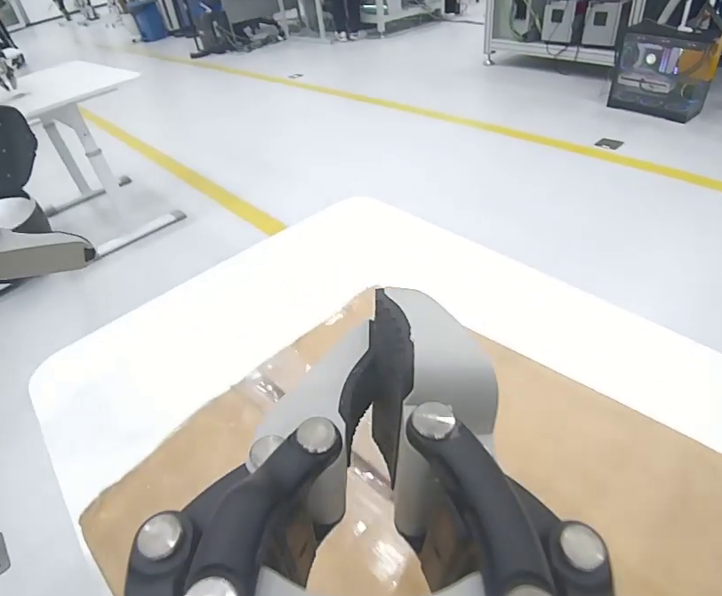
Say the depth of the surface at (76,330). 159.2 centimeters
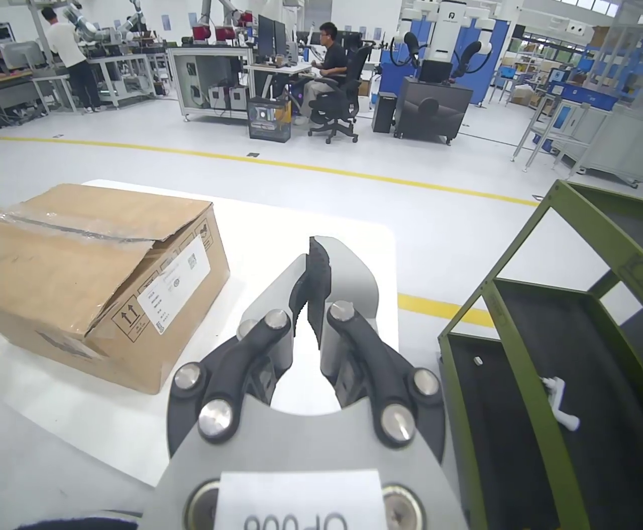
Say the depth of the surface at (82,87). 351.4 centimeters
